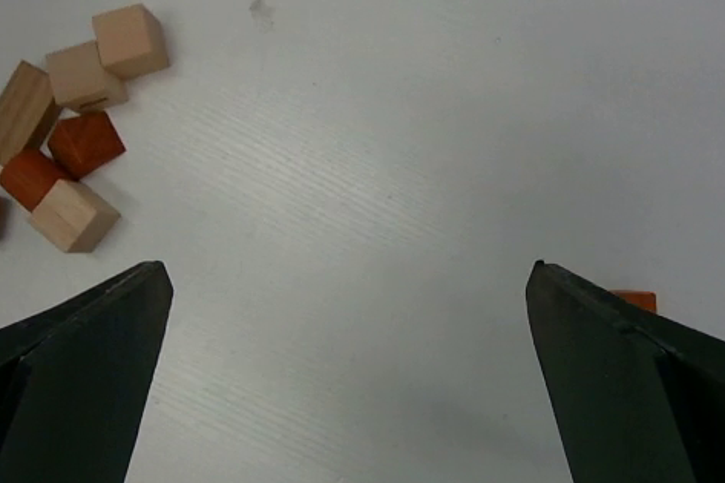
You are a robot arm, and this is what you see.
For a two-finger grasp, how wide is one of the wood blocks? Use a full sentence. -> For one of the wood blocks, the width is 37 mm.
Let me know the depth of the wood blocks. Use a full sentence. -> The wood blocks have a depth from the camera of 344 mm.
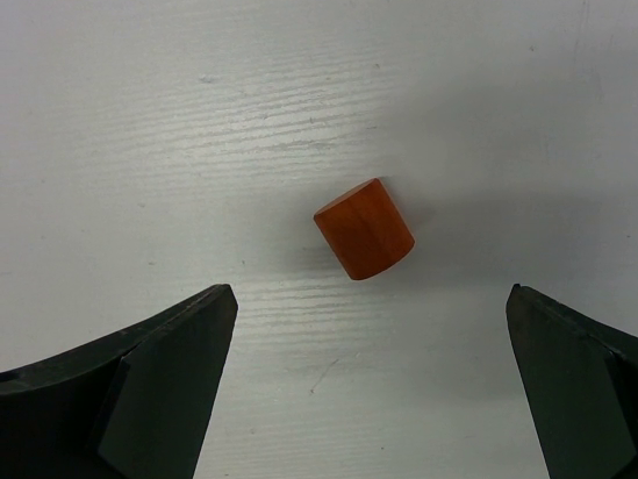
For a two-finger grasp, how wide is the small reddish-orange wooden block? Use a full sentence. -> For the small reddish-orange wooden block, the width is 29 mm.
Let me know the depth of the small reddish-orange wooden block. Use a full sentence. -> The small reddish-orange wooden block has a depth from the camera of 165 mm.
